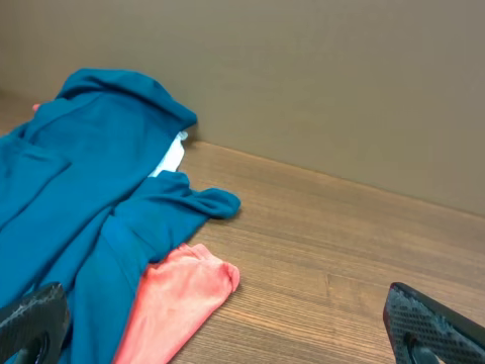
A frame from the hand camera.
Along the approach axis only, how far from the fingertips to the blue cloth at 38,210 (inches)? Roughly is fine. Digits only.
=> 7
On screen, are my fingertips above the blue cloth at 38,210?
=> no
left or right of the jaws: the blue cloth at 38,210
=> left
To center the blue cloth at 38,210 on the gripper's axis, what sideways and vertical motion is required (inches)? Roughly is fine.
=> 7 left, then 3 down
